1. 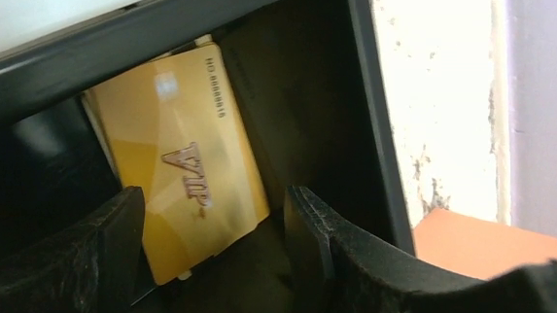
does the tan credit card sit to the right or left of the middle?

Left

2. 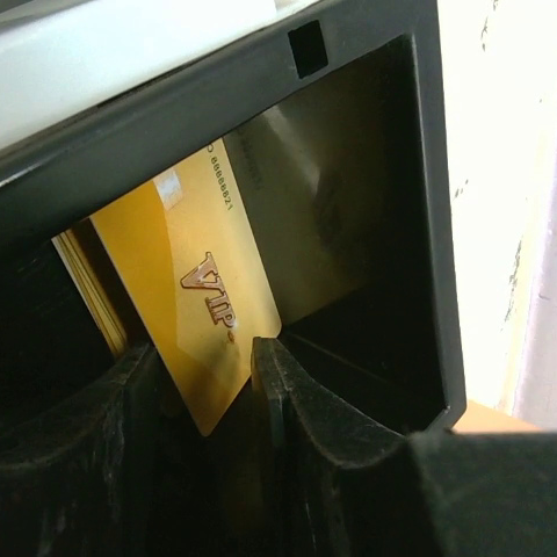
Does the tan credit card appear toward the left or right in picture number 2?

Left

